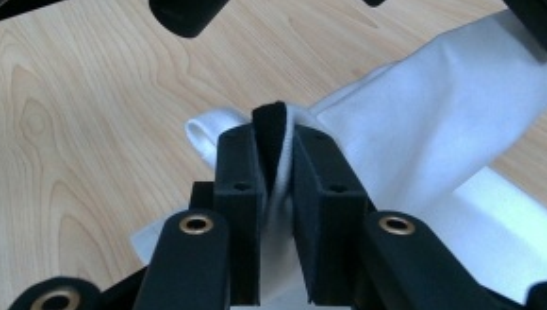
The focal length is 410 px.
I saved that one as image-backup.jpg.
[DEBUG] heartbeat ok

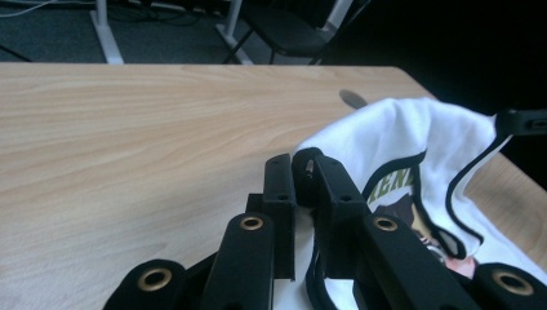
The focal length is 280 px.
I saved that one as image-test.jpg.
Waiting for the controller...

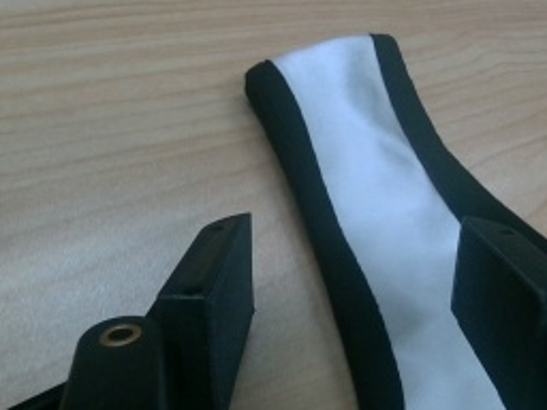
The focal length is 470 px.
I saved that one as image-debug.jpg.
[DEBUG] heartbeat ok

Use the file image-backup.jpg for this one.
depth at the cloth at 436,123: 147 mm
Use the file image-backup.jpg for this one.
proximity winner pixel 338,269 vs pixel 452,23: pixel 338,269
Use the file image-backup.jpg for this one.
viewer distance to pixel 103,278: 208 mm
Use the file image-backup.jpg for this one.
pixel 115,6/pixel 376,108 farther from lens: pixel 115,6
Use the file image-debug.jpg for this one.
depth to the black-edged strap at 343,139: 129 mm
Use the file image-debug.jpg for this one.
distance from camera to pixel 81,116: 137 mm
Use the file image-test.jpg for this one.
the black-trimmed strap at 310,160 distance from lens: 108 mm
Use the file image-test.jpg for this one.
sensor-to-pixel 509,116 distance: 286 mm
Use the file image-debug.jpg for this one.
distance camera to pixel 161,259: 121 mm
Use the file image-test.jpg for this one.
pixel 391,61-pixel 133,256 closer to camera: pixel 133,256
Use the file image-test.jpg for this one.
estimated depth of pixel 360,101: 423 mm
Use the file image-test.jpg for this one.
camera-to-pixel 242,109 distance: 304 mm
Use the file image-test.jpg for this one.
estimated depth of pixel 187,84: 298 mm
